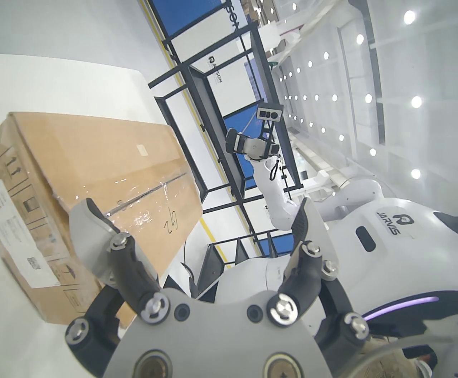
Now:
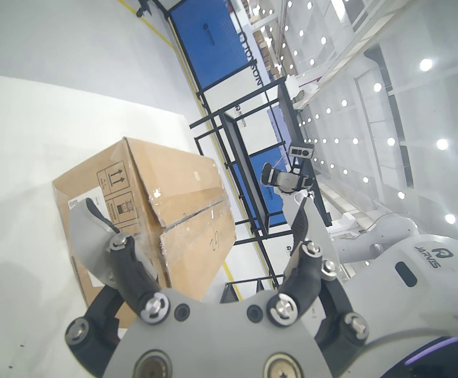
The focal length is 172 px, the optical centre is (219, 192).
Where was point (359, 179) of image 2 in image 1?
[335, 137]
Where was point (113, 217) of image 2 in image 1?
[24, 216]
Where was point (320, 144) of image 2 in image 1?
[300, 101]
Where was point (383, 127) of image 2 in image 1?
[362, 83]
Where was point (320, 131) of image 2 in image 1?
[300, 87]
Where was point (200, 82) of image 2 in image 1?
[166, 28]
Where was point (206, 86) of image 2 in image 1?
[174, 32]
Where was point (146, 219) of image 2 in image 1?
[56, 218]
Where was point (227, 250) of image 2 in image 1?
[191, 227]
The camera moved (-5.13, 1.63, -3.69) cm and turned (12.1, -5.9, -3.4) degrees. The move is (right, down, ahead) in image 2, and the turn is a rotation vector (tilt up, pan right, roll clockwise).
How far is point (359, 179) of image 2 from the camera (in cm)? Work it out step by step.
Same point in image 1: (335, 137)
Lens distortion: too large to triangulate
Depth by eye ≈ 479.9 cm
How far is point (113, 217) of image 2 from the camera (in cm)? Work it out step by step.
Same point in image 1: (24, 216)
Lens distortion: too large to triangulate
Depth by eye ≈ 20.3 cm
